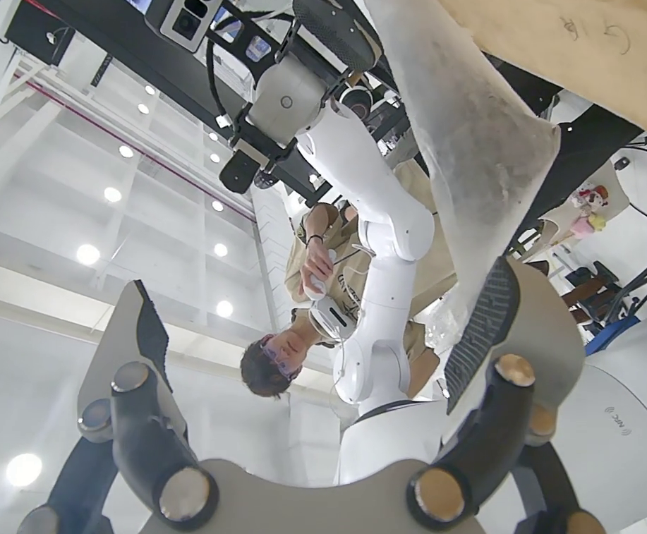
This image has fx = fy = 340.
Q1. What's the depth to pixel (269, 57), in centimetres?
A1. 28.9 cm

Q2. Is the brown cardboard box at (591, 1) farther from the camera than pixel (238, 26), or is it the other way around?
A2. pixel (238, 26)

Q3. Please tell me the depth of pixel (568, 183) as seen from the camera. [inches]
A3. 30.8 in

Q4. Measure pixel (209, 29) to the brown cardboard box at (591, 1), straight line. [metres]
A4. 0.248 m

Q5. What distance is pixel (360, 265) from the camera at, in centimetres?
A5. 91.3 cm

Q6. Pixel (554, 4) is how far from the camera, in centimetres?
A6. 11.8 cm

